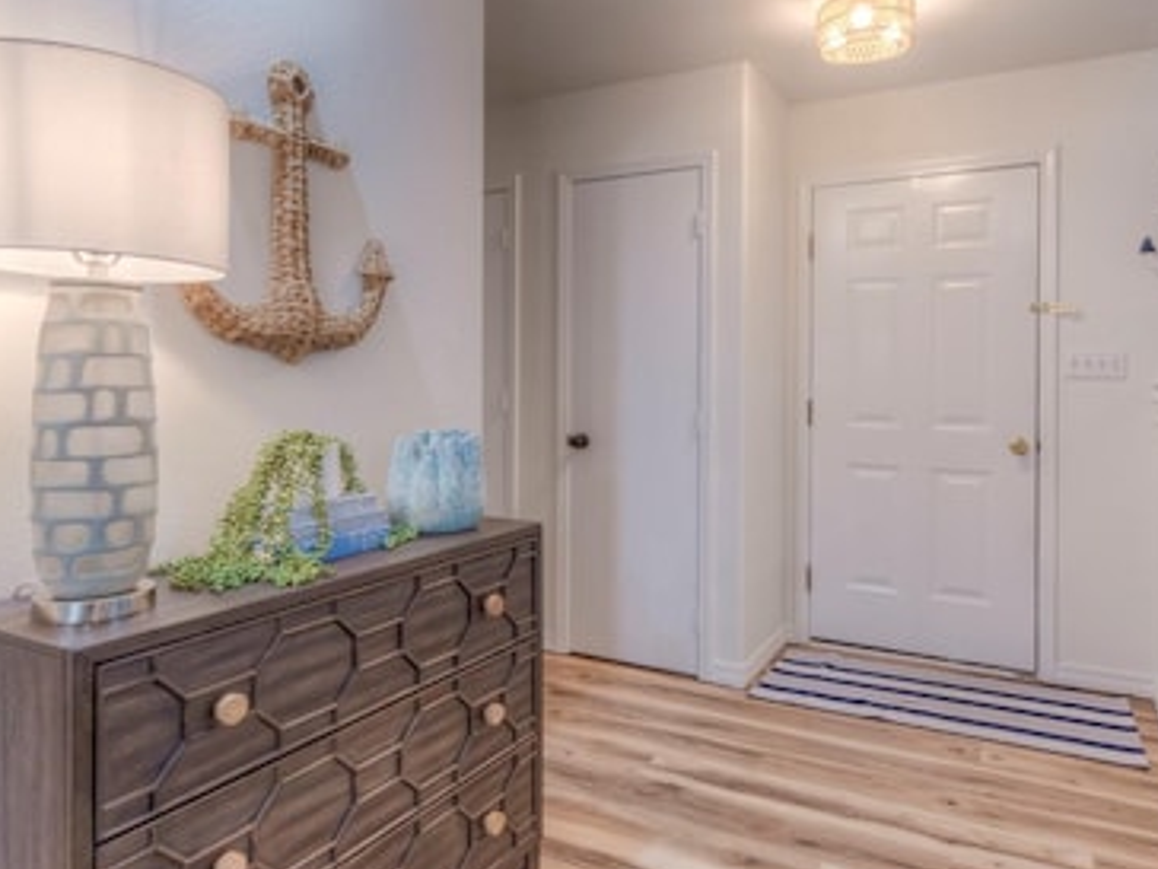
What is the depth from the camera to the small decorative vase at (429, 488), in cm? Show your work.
Opposite edges: (434, 429), (434, 535)
True size parallel to the image plane ~ 21.9 cm
Size in pixels = 535 - 429 = 106 px
Focal length ~ 800 px
Depth = focal length * true size / size in pixels = 800 * 21.9 / 106 = 165.3 cm
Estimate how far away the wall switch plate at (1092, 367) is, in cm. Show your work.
Opposite edges: (1063, 367), (1129, 367)
True size parallel to the image plane ~ 24.2 cm
Size in pixels = 1129 - 1063 = 66 px
Depth = focal length * true size / size in pixels = 800 * 24.2 / 66 = 293.3 cm
